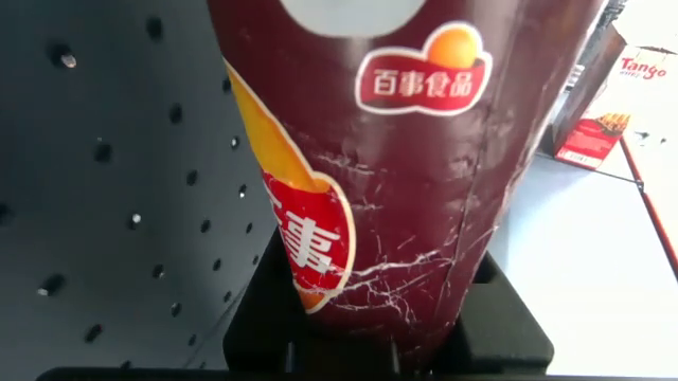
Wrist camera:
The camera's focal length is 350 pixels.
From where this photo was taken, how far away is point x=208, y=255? 14.5 cm
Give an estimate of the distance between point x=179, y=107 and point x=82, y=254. 4.9 cm
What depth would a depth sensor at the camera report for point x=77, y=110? 7.8 cm
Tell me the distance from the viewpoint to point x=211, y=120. 12.1 cm
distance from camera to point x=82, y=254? 9.1 cm
